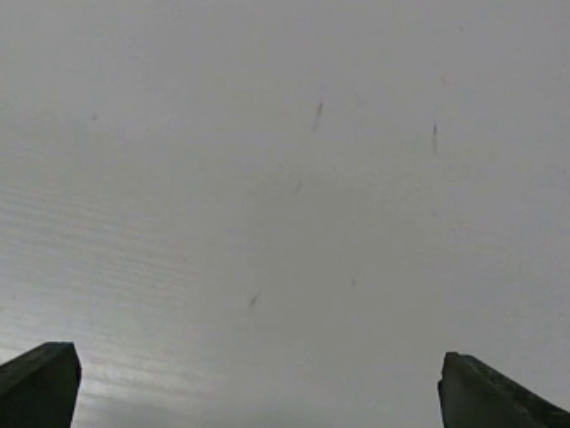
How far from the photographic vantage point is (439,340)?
0.331 meters

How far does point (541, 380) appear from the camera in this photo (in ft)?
1.104

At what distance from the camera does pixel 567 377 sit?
340mm

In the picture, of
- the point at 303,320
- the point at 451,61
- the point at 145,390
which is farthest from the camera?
the point at 451,61

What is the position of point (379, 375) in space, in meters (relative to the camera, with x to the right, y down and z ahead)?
(0.045, 0.077, 0.318)

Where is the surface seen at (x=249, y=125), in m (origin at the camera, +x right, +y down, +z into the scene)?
(-0.018, -0.043, 0.342)

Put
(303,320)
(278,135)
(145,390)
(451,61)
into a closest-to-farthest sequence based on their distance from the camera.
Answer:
(145,390) < (303,320) < (278,135) < (451,61)

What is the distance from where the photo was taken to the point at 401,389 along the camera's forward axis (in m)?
0.319

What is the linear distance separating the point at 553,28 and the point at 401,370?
22.2cm

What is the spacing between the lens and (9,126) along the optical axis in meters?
0.315

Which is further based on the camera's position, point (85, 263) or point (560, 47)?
point (560, 47)

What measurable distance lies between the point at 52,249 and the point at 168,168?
6.5cm

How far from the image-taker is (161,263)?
311mm

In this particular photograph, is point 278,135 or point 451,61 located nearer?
point 278,135

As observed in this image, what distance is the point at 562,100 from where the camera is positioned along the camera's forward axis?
39.0cm

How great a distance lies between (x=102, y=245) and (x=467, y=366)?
0.215 meters

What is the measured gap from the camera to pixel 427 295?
13.24 inches

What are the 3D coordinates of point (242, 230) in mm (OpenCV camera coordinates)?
(-20, 8, 325)

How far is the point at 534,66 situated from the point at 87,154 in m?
0.250

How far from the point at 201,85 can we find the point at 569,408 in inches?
9.68

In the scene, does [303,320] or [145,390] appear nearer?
[145,390]

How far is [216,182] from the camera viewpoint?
329 millimetres

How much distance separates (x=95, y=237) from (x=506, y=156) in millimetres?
219
